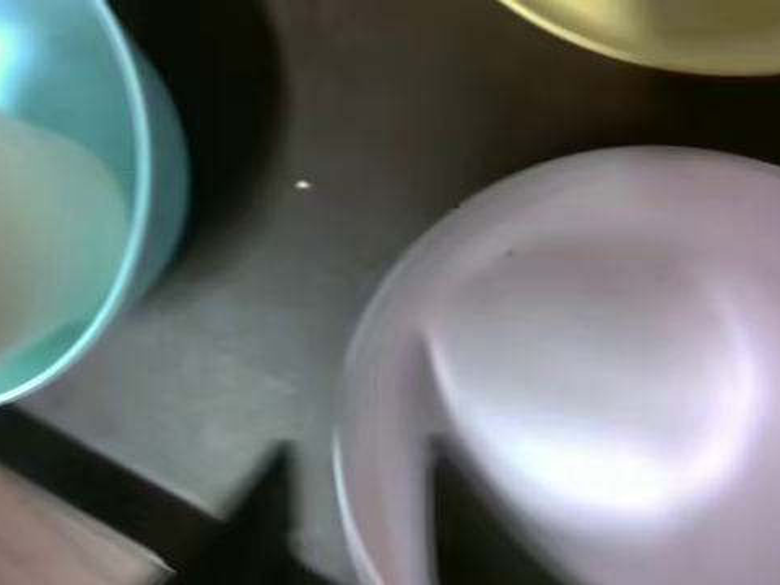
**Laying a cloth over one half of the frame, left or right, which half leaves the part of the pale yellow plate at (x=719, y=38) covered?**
right

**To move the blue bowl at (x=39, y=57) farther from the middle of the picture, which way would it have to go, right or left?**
left

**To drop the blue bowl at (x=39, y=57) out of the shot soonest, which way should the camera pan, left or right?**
right

